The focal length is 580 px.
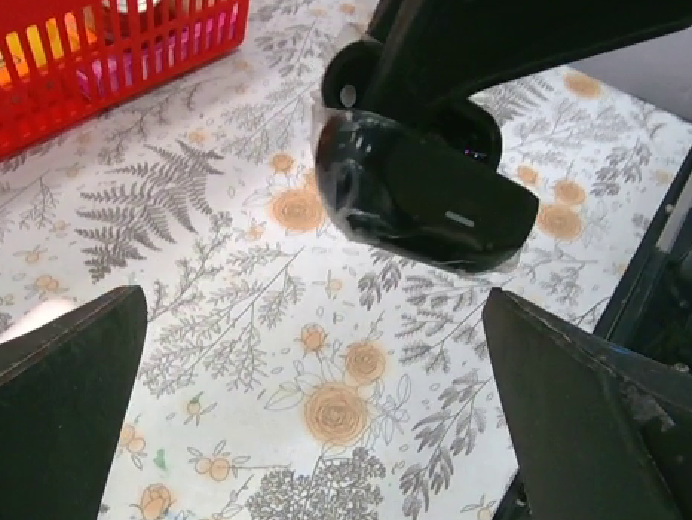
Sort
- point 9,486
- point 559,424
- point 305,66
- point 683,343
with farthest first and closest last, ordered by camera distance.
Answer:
point 305,66
point 683,343
point 559,424
point 9,486

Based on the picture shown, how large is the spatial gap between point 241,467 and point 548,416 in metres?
0.27

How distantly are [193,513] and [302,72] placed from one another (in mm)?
423

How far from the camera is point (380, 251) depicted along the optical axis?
0.46 meters

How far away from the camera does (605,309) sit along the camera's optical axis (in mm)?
448

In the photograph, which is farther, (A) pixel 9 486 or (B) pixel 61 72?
(B) pixel 61 72

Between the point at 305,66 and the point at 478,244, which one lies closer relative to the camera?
the point at 478,244

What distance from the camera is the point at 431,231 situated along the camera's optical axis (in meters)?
0.13

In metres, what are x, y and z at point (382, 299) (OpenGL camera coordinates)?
(0.026, -0.028, -0.429)

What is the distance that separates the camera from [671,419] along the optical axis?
0.249 feet

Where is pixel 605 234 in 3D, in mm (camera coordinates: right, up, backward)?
(218, 22, -498)

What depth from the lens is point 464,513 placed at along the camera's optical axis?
0.34 m

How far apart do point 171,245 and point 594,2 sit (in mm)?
356

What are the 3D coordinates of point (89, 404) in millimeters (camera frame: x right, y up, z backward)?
(-51, -29, -115)

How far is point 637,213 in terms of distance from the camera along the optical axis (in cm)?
51.9

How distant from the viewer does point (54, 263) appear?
0.41 meters

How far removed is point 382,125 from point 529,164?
454 mm

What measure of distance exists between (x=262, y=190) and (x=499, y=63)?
1.148 feet

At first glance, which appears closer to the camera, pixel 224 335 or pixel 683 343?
pixel 224 335

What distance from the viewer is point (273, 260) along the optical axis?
1.434 ft

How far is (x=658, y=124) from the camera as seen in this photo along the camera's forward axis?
0.60 m

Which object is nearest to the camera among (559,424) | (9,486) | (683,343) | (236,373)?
(9,486)

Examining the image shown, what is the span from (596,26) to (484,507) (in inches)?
11.45
